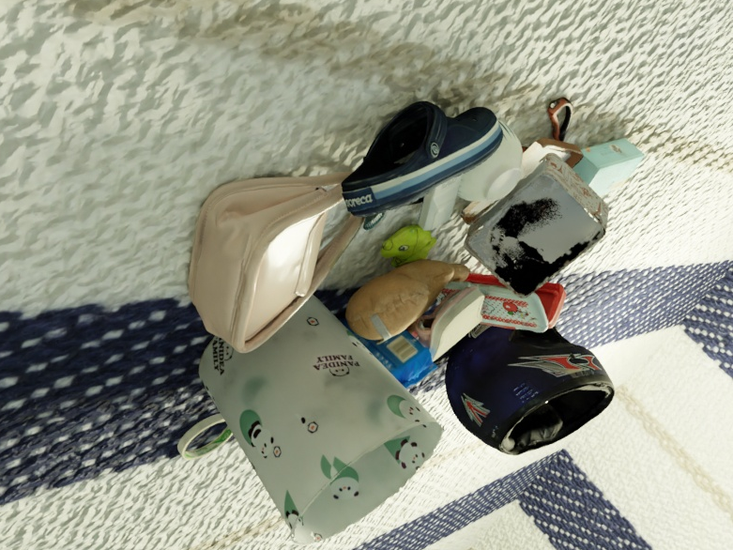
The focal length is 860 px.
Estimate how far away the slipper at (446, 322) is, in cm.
124.2
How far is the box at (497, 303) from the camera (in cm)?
134.5
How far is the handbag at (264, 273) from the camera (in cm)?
96.6
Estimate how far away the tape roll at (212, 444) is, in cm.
122.3
